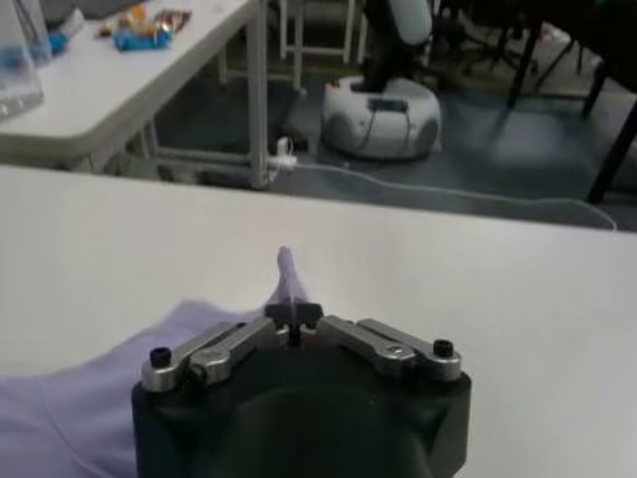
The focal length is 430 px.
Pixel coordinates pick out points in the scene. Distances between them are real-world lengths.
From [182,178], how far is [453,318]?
1.691m

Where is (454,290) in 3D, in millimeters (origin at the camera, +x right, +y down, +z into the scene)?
(92, 35, 294)

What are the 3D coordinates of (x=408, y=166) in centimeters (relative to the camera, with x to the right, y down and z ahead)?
(42.6, -34.4, 208.1)

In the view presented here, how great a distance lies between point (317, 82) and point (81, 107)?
260.3cm

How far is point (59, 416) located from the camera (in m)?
0.233

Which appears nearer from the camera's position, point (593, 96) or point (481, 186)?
point (481, 186)

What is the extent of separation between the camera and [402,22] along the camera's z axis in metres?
1.802

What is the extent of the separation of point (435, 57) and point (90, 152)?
3405 mm

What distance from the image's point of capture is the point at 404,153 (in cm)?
202.4

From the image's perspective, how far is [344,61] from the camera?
3284 millimetres

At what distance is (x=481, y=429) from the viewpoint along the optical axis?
0.217 metres

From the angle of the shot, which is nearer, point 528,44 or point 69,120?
point 69,120

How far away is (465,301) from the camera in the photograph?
28.5 cm

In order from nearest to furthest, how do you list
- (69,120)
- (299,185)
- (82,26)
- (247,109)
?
(69,120) < (82,26) < (299,185) < (247,109)

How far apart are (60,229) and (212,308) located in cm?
14.9

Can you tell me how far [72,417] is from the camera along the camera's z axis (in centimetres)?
23.4

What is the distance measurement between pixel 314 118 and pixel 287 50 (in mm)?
1298

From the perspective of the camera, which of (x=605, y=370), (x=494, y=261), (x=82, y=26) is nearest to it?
(x=605, y=370)

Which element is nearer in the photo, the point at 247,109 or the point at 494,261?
the point at 494,261

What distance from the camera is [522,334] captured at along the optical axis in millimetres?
267

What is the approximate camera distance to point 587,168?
2.167m

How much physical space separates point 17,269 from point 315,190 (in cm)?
162.0

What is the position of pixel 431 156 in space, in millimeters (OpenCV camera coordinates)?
(563, -411, 2178)
